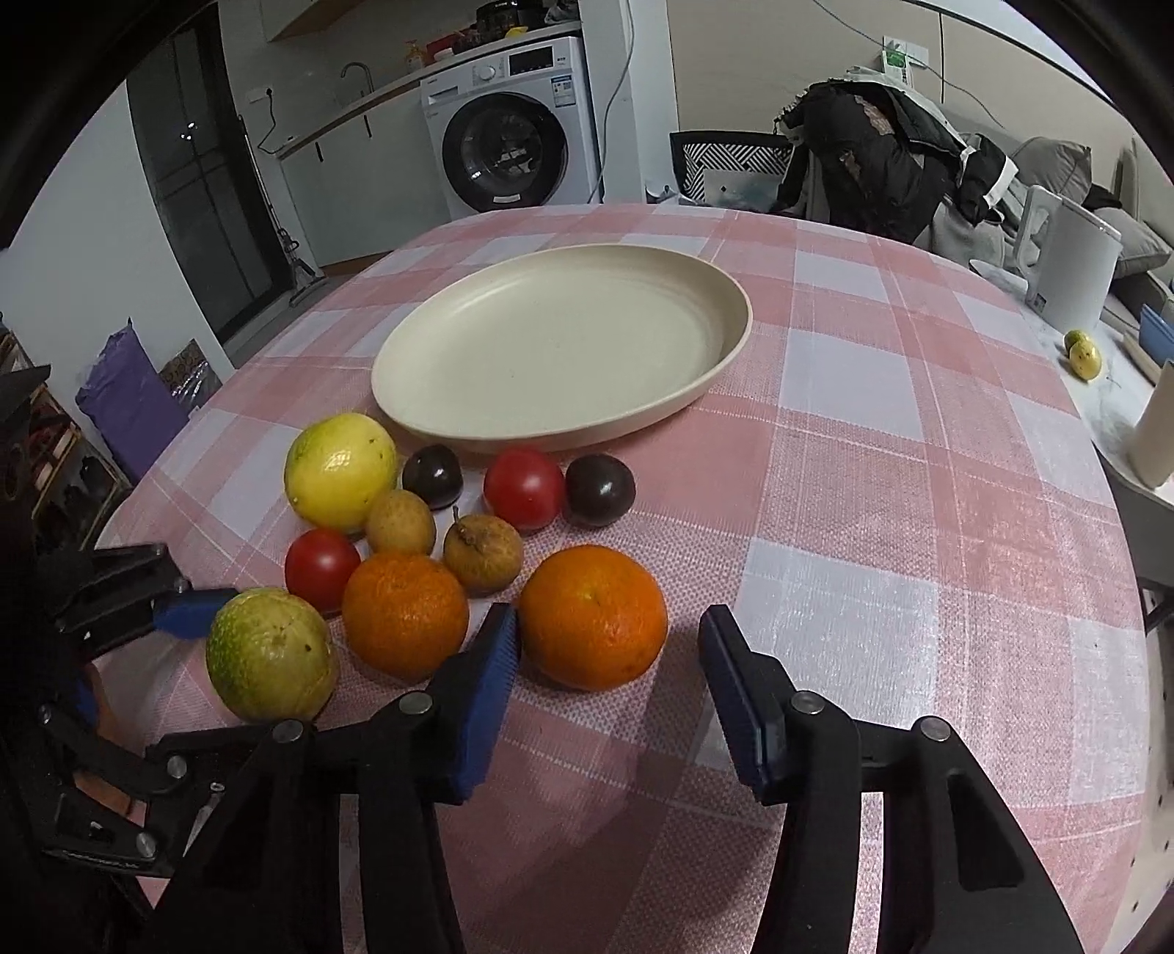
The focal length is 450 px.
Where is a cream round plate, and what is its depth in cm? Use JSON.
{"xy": [552, 349], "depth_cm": 23.6}
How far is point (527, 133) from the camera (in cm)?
115.6
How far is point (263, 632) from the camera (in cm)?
9.9
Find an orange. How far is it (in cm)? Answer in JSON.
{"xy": [593, 614], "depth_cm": 10.8}
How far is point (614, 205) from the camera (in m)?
0.455
